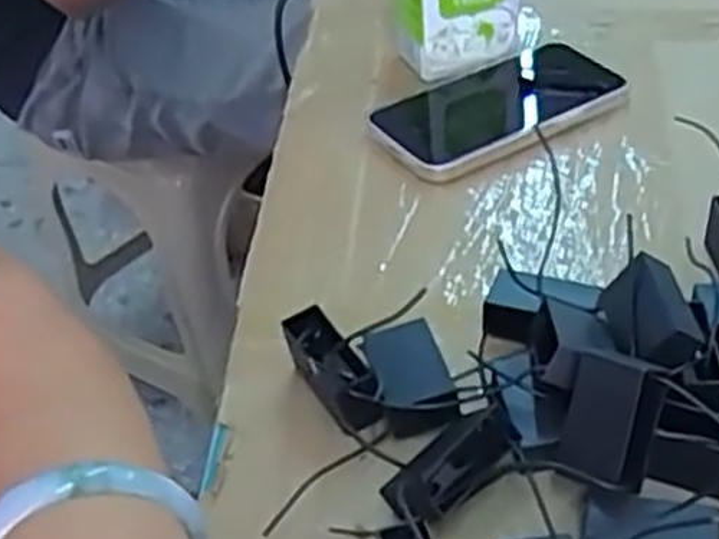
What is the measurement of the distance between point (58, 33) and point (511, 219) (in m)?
0.675

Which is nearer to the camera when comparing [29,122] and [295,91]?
[295,91]

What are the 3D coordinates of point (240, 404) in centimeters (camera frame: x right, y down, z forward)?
(-4.8, 5.7, 43.0)

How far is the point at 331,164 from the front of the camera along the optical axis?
57.4cm

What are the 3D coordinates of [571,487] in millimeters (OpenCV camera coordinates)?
(80, 83, 373)

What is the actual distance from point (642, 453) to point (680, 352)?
0.143 feet

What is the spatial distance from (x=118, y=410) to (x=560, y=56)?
0.374 metres

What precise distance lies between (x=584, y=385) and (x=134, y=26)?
741 millimetres

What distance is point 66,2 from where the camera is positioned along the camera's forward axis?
0.918m

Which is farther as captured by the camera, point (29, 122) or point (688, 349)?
point (29, 122)

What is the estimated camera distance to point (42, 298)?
0.386 metres

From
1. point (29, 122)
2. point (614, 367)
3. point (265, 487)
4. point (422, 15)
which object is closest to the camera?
point (614, 367)

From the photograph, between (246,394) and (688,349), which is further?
(246,394)

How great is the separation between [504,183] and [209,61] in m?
0.508

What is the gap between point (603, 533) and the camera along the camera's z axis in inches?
13.43

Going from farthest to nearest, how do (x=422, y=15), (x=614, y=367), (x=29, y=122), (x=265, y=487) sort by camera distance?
(x=29, y=122)
(x=422, y=15)
(x=265, y=487)
(x=614, y=367)

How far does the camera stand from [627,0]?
694mm

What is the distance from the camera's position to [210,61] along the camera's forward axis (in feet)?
3.156

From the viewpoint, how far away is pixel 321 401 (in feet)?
1.383

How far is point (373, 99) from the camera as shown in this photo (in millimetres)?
604

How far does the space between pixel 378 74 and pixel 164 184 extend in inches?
25.51

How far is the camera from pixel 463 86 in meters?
0.614

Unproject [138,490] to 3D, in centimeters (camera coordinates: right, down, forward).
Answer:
(-6.3, 6.4, 29.9)
